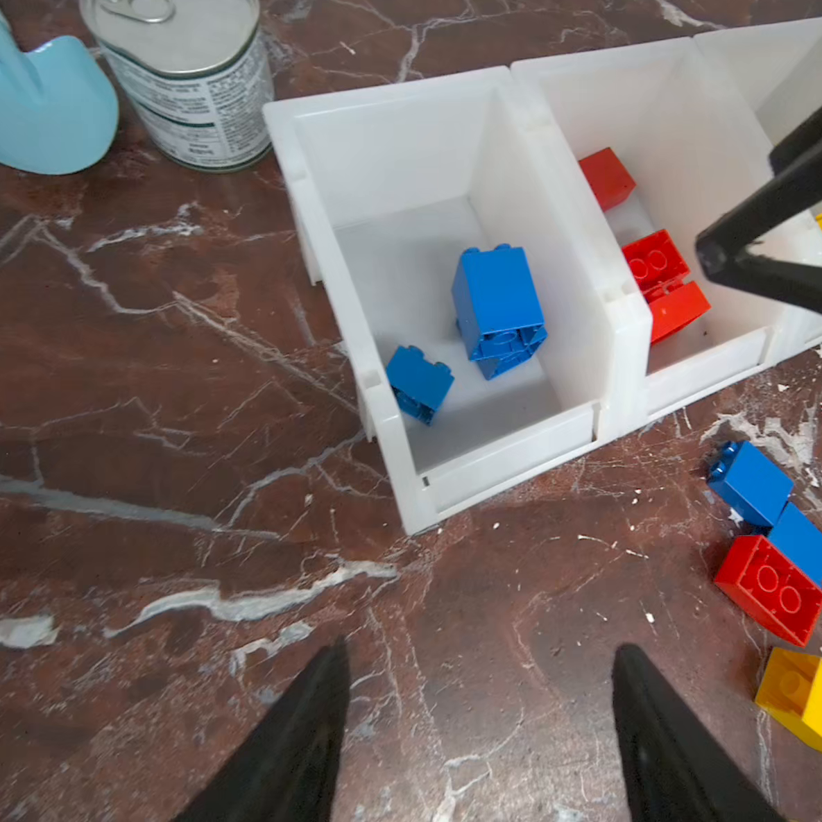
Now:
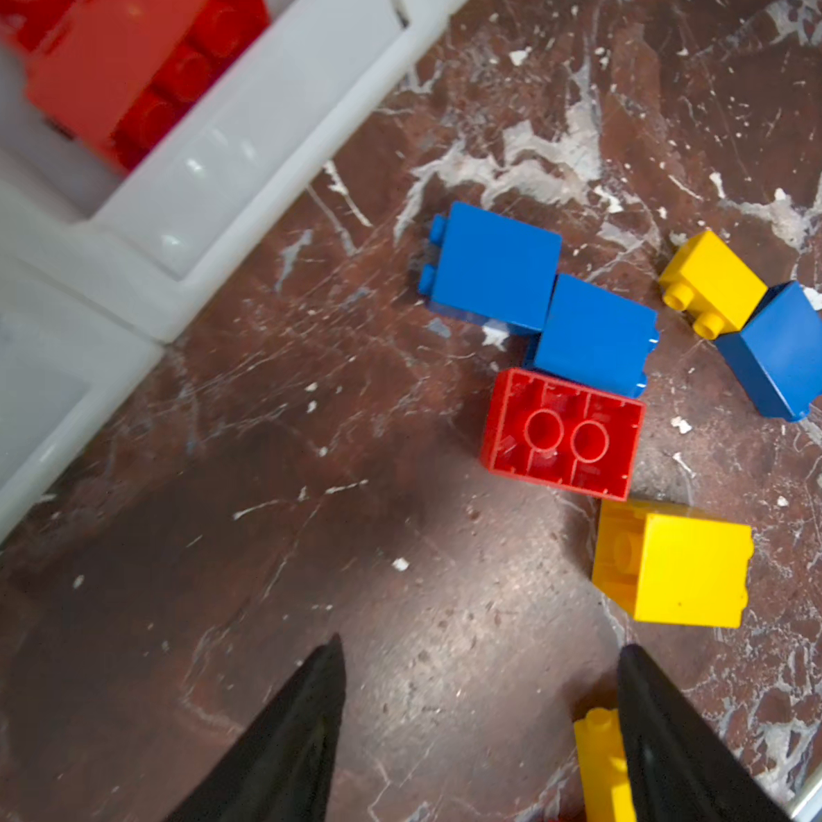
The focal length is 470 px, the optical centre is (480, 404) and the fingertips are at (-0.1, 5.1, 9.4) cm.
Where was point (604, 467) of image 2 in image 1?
[795, 619]
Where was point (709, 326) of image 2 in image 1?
out of view
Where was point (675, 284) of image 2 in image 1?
out of view
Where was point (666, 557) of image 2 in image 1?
out of view
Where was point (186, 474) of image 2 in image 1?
[565, 500]
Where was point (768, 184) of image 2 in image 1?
out of view
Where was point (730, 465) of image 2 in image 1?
out of view
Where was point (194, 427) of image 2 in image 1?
[578, 479]
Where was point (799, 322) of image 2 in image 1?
out of view
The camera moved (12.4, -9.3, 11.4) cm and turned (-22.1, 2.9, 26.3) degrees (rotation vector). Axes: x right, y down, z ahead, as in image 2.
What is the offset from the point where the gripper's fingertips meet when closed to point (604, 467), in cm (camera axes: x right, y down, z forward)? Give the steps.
Same point in image 1: (795, 619)
Lens distortion: small
Without the rotation = (795, 619) rotated by (22.1, -2.9, -26.3) degrees = (770, 286)
Shift in y = 286 - 467 = -181 px
Pixels from centre = 286 - 404 = -118 px
Depth = (focal length * move down - pixels from centre * move ahead) / shift = (470 * (-9.3) - (-118) * 11.4) / (-181) = (-4371 - (-1345.2)) / (-181) = -3025.8 / (-181) = 16.7 cm
Right of the camera = (x - centre x) * depth / focal length = (604 - 480) * 16.7 / 470 = 4.4 cm
Down from the camera = (y - centre y) * depth / focal length = (467 - 404) * 16.7 / 470 = 2.2 cm
Offset = (right, down, depth) - fingertips = (4.4, 2.2, 16.7) - (-0.1, 5.1, 9.4) = (4.5, -2.9, 7.3) cm
Is that point where the fingertips would close? no
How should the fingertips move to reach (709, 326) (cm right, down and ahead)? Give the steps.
Same point in image 1: out of view, so can't triangulate
Depth ~ 17.4 cm
Right of the camera ~ 8.5 cm
Down from the camera ~ -2.7 cm
Offset = (right, down, depth) - fingertips = (8.5, -2.7, 17.4) - (-0.1, 5.1, 9.4) = (8.6, -7.8, 8.0) cm
Is that point where the fingertips would close? no
